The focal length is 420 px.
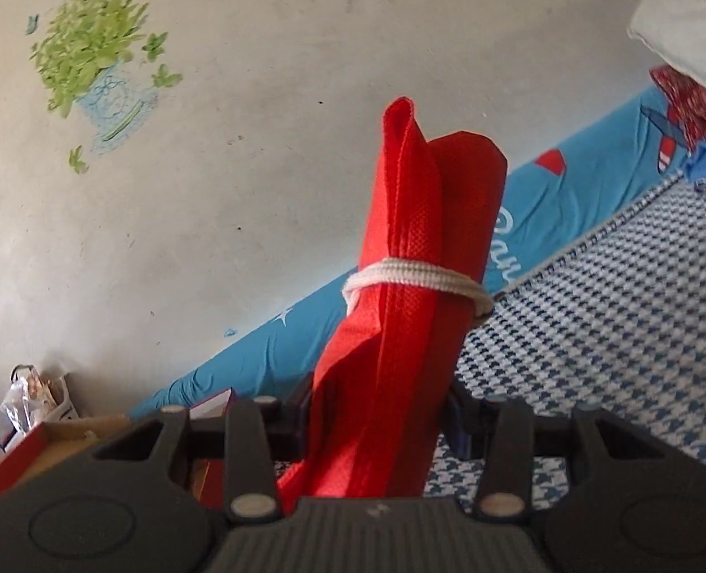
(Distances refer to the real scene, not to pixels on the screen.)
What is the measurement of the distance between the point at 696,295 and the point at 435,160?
46.5cm

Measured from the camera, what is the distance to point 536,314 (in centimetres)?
58.0

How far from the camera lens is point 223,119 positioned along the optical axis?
0.742 m

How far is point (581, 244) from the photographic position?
25.86 inches

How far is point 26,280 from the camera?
797 mm

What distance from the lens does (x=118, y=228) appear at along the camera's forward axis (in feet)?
2.552

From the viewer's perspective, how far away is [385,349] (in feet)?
0.349

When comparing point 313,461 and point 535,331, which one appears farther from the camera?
point 535,331

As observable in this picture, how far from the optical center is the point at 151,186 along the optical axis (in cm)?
76.4

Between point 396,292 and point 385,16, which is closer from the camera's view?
point 396,292

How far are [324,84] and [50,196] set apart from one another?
655 millimetres

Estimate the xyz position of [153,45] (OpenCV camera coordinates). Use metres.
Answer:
(-0.425, -0.501, 0.707)

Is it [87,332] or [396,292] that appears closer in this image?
[396,292]

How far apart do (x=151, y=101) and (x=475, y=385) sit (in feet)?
2.588

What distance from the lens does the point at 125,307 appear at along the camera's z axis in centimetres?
80.9

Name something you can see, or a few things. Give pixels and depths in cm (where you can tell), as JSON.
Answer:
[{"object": "rolled red bag", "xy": [413, 323], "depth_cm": 10.8}, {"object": "white cord", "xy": [413, 281]}]

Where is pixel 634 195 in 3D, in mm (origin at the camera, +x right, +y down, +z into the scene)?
(520, -171, 647)

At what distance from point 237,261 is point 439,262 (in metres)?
0.724
